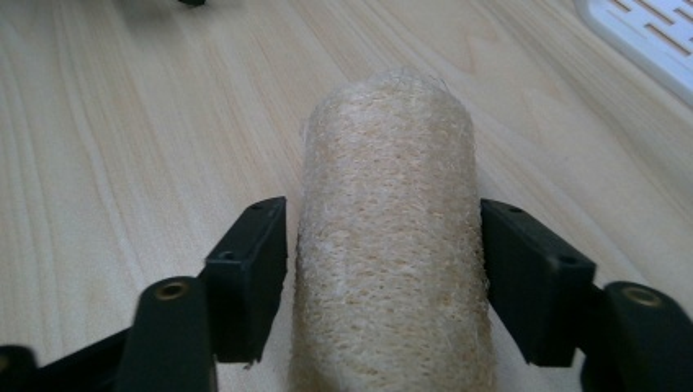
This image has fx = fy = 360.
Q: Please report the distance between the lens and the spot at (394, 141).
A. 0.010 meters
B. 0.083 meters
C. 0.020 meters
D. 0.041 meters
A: B
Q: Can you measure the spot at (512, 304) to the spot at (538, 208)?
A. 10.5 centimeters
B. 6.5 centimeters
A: B
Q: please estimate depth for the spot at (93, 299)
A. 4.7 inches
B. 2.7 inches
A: A
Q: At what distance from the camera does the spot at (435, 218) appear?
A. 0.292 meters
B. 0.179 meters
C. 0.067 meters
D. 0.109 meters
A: C
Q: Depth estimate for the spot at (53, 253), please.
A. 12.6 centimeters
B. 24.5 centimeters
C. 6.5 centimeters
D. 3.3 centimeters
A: A
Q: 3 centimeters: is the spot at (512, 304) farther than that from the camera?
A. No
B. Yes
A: B
